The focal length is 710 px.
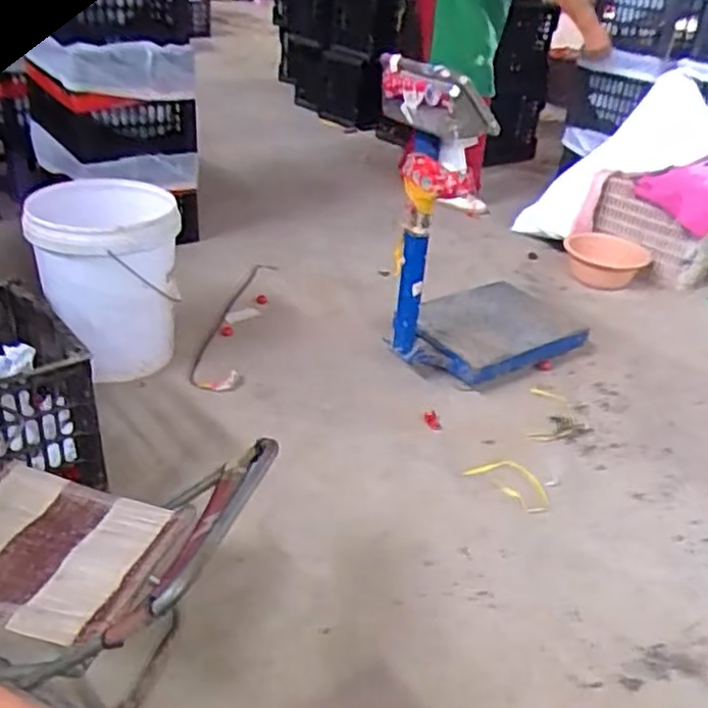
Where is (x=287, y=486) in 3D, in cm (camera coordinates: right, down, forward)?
(-12.0, 23.6, 126.8)

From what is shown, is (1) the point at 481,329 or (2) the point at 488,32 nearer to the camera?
(1) the point at 481,329

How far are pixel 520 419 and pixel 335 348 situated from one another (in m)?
0.470

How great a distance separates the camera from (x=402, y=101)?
4.256 feet

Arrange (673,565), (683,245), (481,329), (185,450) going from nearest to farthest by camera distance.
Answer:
1. (673,565)
2. (185,450)
3. (481,329)
4. (683,245)

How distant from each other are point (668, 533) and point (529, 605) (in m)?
0.343

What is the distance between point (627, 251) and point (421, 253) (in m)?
1.039

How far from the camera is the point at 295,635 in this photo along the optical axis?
3.414ft

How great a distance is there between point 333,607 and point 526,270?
1.405 metres

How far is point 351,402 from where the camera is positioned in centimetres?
151.0

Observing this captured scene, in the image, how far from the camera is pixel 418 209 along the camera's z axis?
1.412m

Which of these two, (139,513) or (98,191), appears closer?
(139,513)

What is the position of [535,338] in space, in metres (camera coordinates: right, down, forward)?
(0.437, -0.038, 1.704)

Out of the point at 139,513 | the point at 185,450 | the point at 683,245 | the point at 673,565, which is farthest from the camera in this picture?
the point at 683,245

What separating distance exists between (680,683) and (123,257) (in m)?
1.167

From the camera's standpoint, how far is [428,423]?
1.498 meters

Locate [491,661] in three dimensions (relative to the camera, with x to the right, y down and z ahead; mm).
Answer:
(196, 439, 1013)

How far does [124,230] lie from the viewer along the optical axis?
132.5cm

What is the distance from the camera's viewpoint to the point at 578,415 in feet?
5.154

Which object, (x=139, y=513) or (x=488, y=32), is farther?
(x=488, y=32)

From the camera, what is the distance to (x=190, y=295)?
1.870 metres

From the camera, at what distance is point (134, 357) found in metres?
1.452

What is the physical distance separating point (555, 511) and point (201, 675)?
68.7 centimetres
